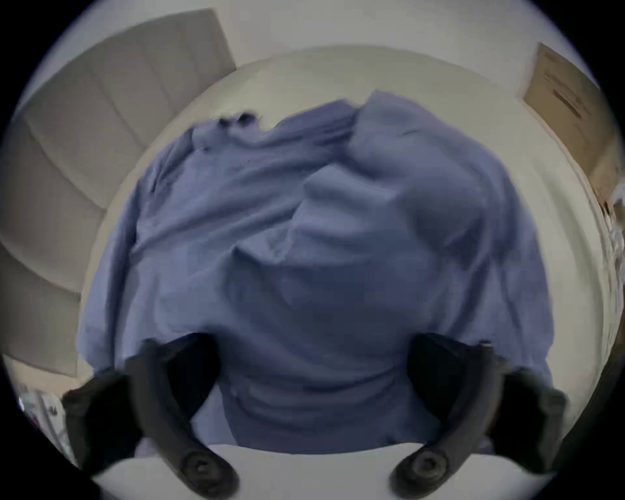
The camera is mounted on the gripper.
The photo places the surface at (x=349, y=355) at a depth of 77 millimeters.
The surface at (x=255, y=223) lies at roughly 104 millimeters from the camera.
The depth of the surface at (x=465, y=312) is 69 millimeters.
